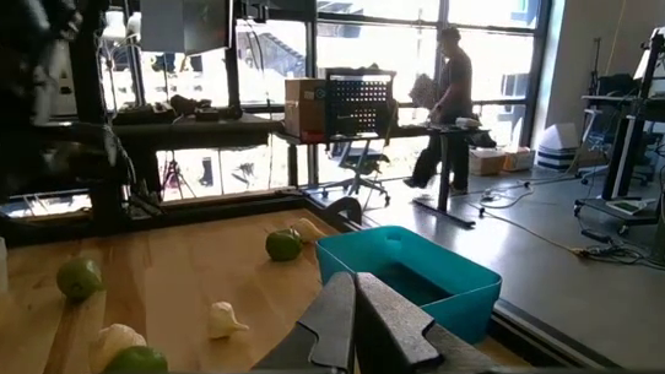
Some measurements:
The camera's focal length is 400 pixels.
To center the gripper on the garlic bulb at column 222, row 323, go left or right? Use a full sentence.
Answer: In the photo, the garlic bulb at column 222, row 323 is found to the left of the gripper.
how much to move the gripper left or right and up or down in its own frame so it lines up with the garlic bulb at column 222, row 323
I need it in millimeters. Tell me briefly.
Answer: Move 109 millimeters to the left and 177 millimeters down.
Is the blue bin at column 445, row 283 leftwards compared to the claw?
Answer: Nope
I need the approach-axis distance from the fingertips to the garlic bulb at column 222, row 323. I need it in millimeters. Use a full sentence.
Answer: Measured along the approach axis, the fingertips are short of the garlic bulb at column 222, row 323 by 238 millimeters.
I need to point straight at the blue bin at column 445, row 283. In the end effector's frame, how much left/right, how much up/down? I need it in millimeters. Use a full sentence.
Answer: The gripper should go 130 millimeters to the right and 169 millimeters down.
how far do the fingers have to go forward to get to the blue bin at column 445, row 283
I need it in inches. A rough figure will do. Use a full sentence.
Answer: In the pointing direction, the distance still to close between the jaws and the blue bin at column 445, row 283 is 12 inches.
